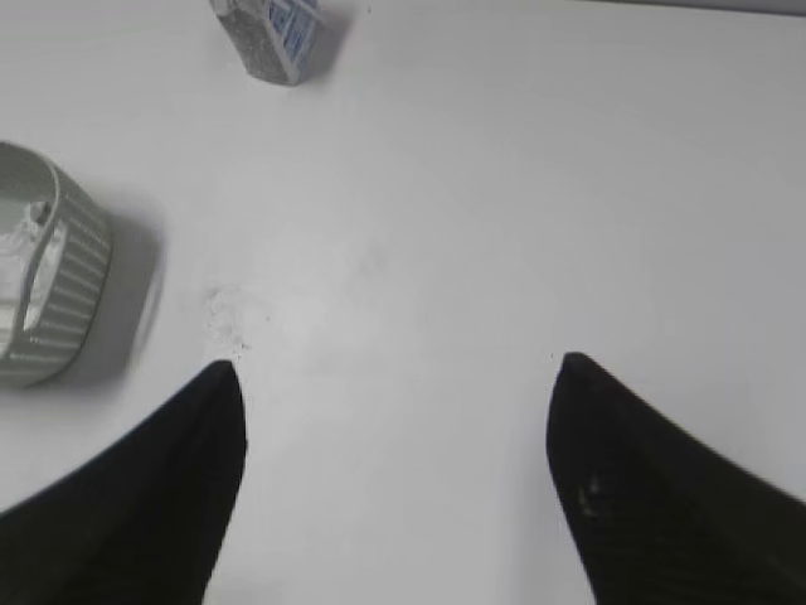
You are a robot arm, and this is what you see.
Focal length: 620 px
### State the distance between the gripper fingertips and the basket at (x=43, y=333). Answer in centimeters. Just the number.
31.5

